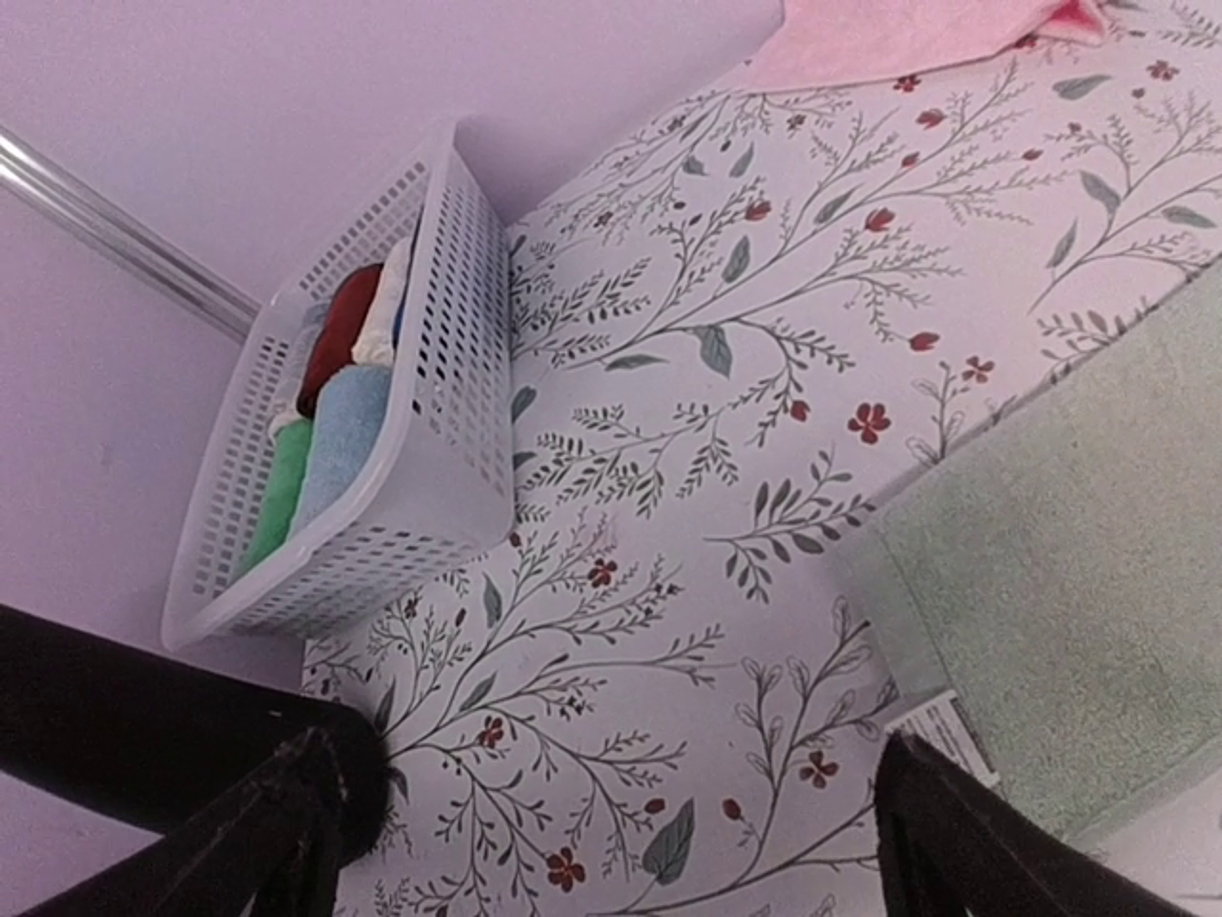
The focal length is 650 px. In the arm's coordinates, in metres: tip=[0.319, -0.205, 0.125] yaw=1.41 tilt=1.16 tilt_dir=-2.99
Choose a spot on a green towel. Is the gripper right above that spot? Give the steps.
Green towel: at (1041, 577)
Going straight down, the gripper lands at: (836, 798)
Offset right in the image ≈ 0.077 m
Offset up in the image ≈ 0.051 m
Image right, in the arm's axes = (cos(yaw), sin(yaw)) = (cos(1.41), sin(1.41)) = (0.160, 0.987)
Image up, in the arm's axes = (-sin(yaw), cos(yaw)) = (-0.987, 0.160)
Move = offset right · image right + offset up · image up = 0.077 · (0.160, 0.987) + 0.051 · (-0.987, 0.160) = (-0.038, 0.084) m
Target = tip + move = (0.319, -0.205) + (-0.038, 0.084) = (0.281, -0.121) m
Length of the move = √((-0.038)² + 0.084²) = 0.092 m
Lined up (within 0.02 m)? 0.092 ≥ 0.02, so no
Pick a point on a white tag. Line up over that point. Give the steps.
White tag: at (940, 721)
Going straight down, the gripper lands at: (836, 798)
Offset right in the image ≈ 0.036 m
Offset up in the image ≈ 0.017 m
Image right, in the arm's axes = (cos(yaw), sin(yaw)) = (cos(1.41), sin(1.41)) = (0.160, 0.987)
Image up, in the arm's axes = (-sin(yaw), cos(yaw)) = (-0.987, 0.160)
Move = offset right · image right + offset up · image up = 0.036 · (0.160, 0.987) + 0.017 · (-0.987, 0.160) = (-0.011, 0.038) m
Target = tip + move = (0.319, -0.205) + (-0.011, 0.038) = (0.308, -0.167) m
Length of the move = √((-0.011)² + 0.038²) = 0.040 m
Lined up before moving (within 0.02 m)? 0.040 ≥ 0.02, so no
